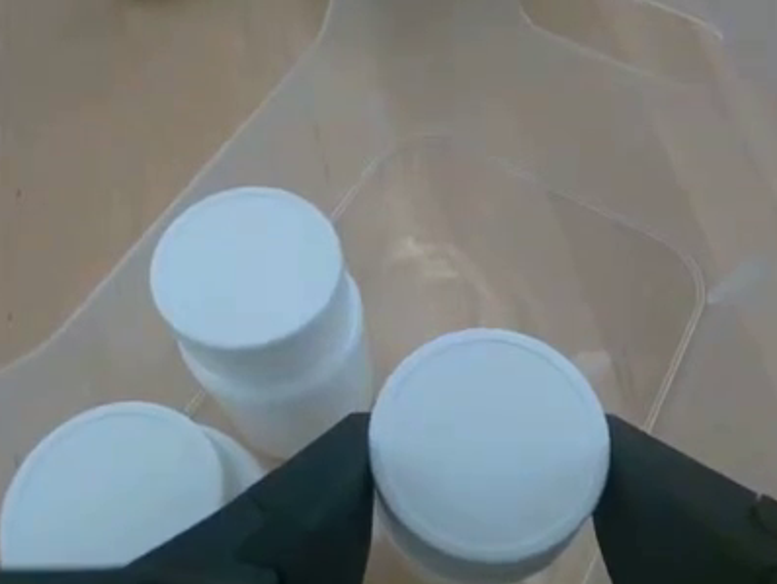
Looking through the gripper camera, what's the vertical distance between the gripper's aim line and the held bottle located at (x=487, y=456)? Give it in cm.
Up by 0.8 cm.
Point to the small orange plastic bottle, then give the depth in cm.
I can't tell, because I don't see any small orange plastic bottle.
